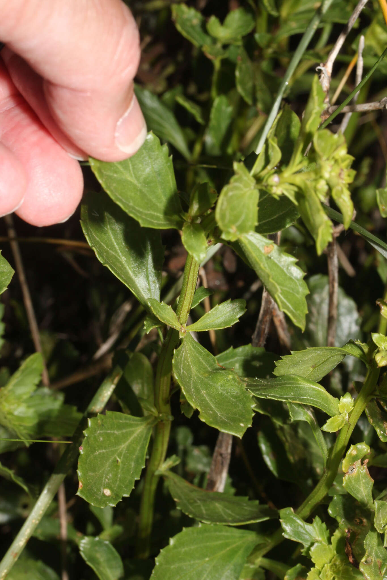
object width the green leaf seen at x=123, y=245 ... 12 millimeters
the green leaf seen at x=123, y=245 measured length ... 27 millimeters
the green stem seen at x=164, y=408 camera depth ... 168 millimeters
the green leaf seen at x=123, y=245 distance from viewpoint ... 165 millimeters
